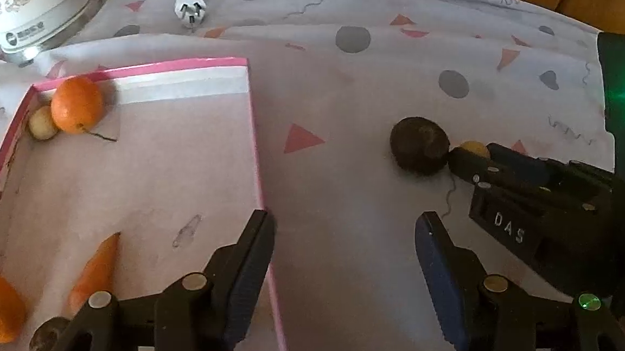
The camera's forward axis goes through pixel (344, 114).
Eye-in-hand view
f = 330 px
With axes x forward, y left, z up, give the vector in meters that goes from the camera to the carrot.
0.121, 0.122, -0.071

